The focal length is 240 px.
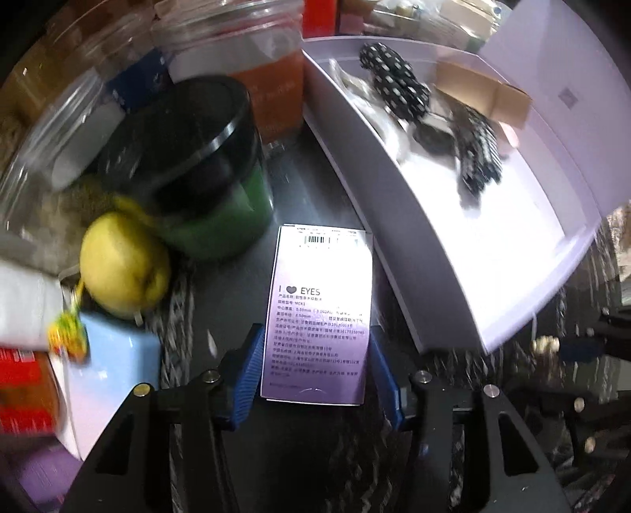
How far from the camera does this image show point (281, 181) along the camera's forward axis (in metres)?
0.15

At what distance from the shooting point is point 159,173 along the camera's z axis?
2.55 inches

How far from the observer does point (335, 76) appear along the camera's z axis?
0.12 meters

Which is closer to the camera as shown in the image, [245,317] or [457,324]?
[457,324]

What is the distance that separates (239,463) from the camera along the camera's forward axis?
0.351 feet

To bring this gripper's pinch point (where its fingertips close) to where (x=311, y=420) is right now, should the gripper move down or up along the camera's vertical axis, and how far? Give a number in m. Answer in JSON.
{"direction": "down", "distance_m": 0.052}

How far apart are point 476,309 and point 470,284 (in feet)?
0.06

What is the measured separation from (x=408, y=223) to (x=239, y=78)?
0.345 feet

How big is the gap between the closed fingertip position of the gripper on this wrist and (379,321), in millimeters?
37

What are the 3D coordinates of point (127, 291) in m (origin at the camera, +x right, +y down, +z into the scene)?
(-0.091, 0.012, 0.092)

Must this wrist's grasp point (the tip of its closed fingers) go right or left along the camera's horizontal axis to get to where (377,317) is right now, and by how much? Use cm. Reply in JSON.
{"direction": "right", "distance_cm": 3.6}

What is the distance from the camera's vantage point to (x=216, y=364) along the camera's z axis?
4.84 inches

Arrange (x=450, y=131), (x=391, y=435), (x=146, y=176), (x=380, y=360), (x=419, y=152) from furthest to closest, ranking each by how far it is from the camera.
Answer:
(x=419, y=152), (x=450, y=131), (x=391, y=435), (x=380, y=360), (x=146, y=176)

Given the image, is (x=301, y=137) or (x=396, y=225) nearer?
(x=396, y=225)

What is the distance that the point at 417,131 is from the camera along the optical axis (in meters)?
0.15

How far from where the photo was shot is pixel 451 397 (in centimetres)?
6.3

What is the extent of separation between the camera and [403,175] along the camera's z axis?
85 mm

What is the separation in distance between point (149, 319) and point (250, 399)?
0.307ft

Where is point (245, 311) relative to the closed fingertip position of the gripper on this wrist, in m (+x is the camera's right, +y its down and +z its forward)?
(-0.039, -0.010, 0.000)

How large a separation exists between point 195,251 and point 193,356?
62mm

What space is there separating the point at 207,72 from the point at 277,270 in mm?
107

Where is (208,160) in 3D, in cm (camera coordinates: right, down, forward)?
(-3.5, -3.5, 6.9)

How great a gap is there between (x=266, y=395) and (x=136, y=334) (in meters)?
0.07

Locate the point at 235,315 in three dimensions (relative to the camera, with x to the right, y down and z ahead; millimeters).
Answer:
(-45, 27, 130)

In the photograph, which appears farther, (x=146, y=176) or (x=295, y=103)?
(x=295, y=103)

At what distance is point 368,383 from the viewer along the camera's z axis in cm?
12.2

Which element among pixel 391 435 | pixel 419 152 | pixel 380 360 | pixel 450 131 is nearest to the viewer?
pixel 380 360
